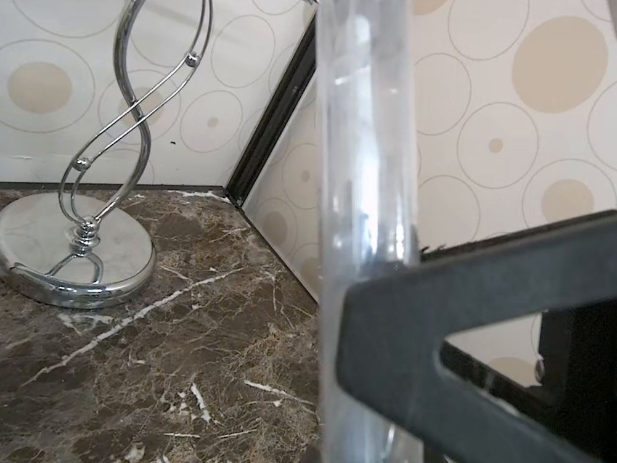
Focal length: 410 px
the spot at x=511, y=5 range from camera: 49 cm
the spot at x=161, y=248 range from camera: 54 cm
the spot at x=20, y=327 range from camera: 39 cm
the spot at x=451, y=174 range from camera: 55 cm
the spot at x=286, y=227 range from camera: 74 cm
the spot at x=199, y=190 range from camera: 69 cm
